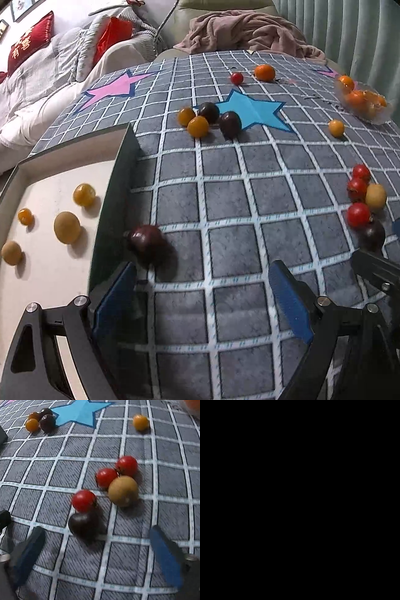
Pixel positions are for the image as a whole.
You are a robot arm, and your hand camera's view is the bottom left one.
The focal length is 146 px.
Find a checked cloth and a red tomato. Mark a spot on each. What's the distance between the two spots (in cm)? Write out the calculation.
Checked cloth: at (183, 479), depth ≈ 13.6 cm
Red tomato: at (84, 500), depth ≈ 12.2 cm
Gap across the image ≈ 10.5 cm
Depth gap = 13.6 − 12.2 = 1.4 cm
Distance = √(gap across the image² + depth gap²) = √(10.5² + 1.4²) = 10.6 cm
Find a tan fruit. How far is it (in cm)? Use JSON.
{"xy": [123, 490], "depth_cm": 11.7}
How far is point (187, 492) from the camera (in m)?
0.128
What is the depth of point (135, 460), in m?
0.137
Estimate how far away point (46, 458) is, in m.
0.181
